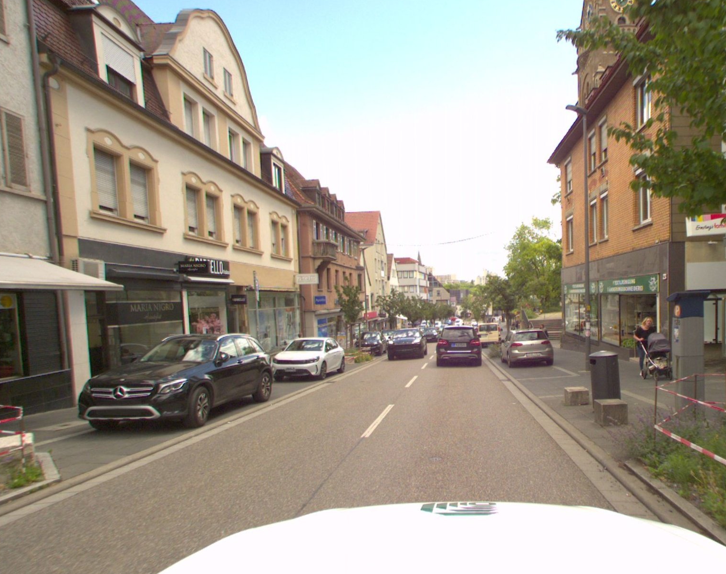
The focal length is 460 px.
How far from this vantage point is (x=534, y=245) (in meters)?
60.4

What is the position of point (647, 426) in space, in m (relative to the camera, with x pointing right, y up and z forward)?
(3.27, -1.57, 4.71)

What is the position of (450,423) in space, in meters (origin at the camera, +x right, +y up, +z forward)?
(1.45, -2.20, 7.26)

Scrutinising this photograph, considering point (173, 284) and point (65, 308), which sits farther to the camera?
point (173, 284)

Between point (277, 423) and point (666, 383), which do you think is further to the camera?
point (277, 423)

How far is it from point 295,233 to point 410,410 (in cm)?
2104

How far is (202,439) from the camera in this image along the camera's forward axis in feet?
25.7

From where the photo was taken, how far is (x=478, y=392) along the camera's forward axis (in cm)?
1091

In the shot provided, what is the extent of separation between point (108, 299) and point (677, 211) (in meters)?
14.9

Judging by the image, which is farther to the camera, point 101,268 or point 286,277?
point 286,277

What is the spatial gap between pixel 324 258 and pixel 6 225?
21.1 metres

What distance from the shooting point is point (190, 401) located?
8.44m

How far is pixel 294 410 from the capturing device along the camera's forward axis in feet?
33.3

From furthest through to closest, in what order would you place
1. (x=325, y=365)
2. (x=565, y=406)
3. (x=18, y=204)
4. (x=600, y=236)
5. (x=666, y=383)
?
(x=600, y=236), (x=325, y=365), (x=18, y=204), (x=565, y=406), (x=666, y=383)

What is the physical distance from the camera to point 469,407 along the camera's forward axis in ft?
28.9

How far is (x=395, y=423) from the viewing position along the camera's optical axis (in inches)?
302

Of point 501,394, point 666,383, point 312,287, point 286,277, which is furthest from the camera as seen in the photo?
point 312,287

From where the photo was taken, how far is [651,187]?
3486 millimetres

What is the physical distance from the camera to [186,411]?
27.6ft

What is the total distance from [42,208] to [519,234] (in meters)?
64.8

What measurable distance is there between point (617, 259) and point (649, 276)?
311cm

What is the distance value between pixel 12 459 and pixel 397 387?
847 cm

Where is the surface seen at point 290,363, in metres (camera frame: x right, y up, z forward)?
(-2.23, -2.52, 15.76)
